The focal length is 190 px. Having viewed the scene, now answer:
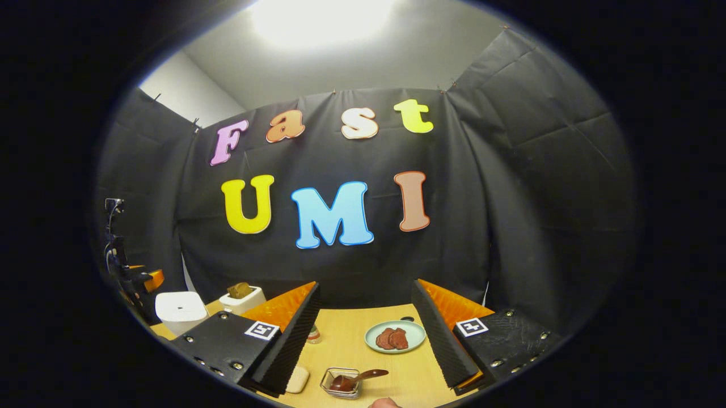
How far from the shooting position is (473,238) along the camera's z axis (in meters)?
0.692

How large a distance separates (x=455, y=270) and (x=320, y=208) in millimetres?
700

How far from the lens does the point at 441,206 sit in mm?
803

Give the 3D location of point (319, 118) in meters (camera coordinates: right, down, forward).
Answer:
(-0.253, -0.559, 0.882)

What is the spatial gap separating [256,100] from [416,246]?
298.5 centimetres

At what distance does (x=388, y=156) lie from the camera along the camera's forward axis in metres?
0.837

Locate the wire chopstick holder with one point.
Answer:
(340, 384)

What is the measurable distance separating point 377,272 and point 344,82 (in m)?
2.441

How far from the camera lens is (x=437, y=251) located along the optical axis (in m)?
0.779

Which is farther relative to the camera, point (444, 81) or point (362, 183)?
point (444, 81)

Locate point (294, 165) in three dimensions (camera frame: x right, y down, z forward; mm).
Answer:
(-344, -230, 825)

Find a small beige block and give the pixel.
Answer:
[296,378]

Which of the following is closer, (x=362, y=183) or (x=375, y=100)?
(x=362, y=183)

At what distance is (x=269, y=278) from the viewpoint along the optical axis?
0.752 metres

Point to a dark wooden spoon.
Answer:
(363,375)

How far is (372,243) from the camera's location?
782 mm

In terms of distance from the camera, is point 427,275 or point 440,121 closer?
point 427,275

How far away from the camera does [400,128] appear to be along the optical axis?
2.854 feet

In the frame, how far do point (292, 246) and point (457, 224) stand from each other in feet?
2.495

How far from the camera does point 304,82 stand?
1763 millimetres

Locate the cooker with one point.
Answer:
[180,310]
